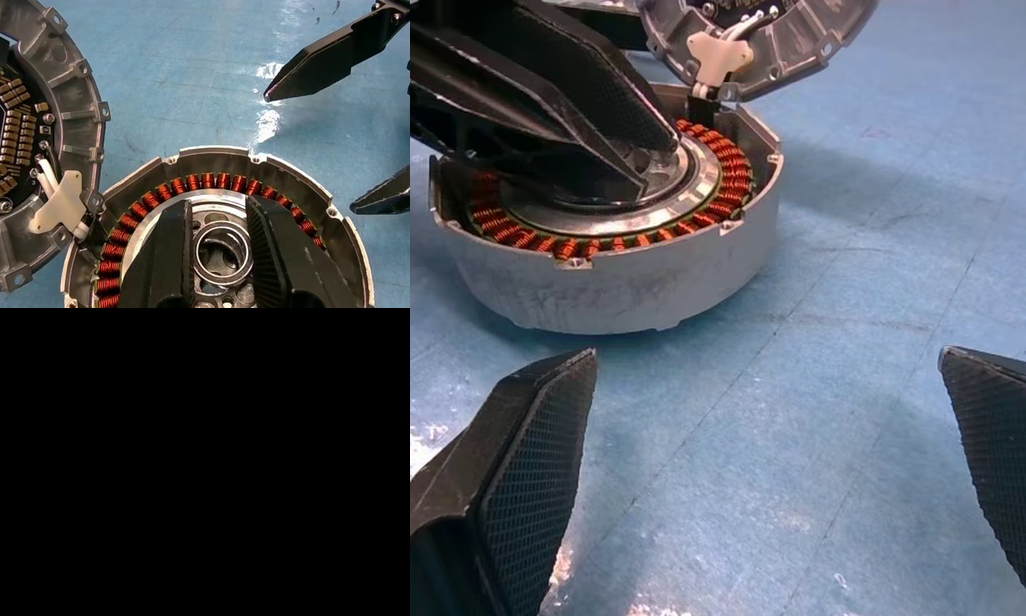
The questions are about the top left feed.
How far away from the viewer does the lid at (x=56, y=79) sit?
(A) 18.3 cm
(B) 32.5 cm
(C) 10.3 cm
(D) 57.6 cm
C
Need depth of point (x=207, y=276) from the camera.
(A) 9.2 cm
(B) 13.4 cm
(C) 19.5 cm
A
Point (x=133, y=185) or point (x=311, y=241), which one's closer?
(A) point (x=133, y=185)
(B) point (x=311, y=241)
B
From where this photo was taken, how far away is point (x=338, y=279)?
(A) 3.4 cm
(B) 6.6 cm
B
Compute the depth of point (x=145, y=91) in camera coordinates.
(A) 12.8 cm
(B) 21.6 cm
B
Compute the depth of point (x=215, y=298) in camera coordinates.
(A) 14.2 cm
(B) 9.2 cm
B
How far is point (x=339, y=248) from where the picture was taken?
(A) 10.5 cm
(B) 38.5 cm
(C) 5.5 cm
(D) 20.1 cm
A
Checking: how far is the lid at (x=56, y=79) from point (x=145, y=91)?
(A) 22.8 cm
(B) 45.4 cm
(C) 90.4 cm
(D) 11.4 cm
D
